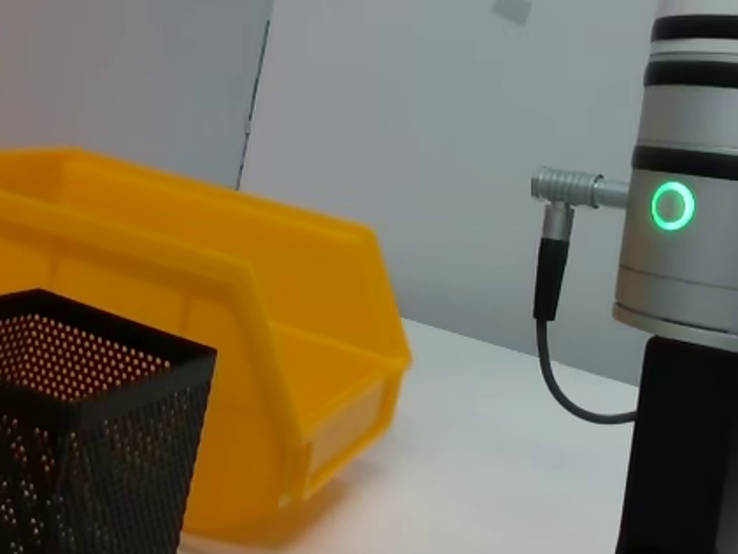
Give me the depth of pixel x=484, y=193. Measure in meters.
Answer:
0.921 m
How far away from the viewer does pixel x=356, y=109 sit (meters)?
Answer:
0.922 m
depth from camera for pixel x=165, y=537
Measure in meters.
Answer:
0.343 m
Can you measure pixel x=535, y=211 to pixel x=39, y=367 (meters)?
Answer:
0.619 m
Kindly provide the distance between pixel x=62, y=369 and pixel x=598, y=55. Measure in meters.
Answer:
0.639 m
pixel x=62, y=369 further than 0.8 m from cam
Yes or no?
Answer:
No
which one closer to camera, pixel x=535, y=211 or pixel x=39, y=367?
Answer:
Pixel x=39, y=367
